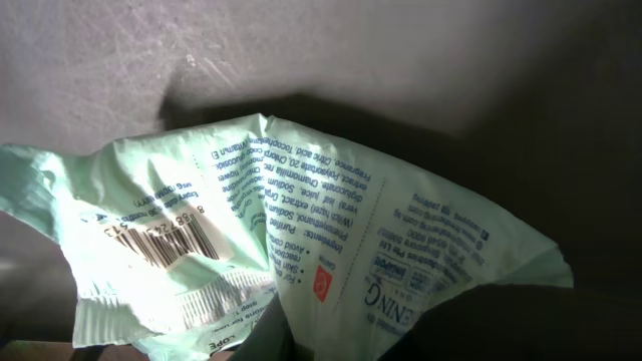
(1) Quick one: depth of the pale green packet located at (300, 221) (m)? Just the number.
Solution: 0.081
(2) Compute the norm of the vector from pixel (351, 155) to the pale green packet located at (300, 221). Report lengths in m. Just the number.
Solution: 0.021
(3) How far does pixel (308, 322) sit from pixel (20, 304) (m)? Just the number.
Solution: 0.128
(4) Where along the depth axis is pixel (351, 155), counting from the camera (m)? Just the number.
Solution: 0.080
(5) Distance, pixel (296, 235) to pixel (301, 260) (m)? Just the number.
Solution: 0.006
(6) What's the depth to pixel (81, 280) (m)? Just the number.
Solution: 0.097
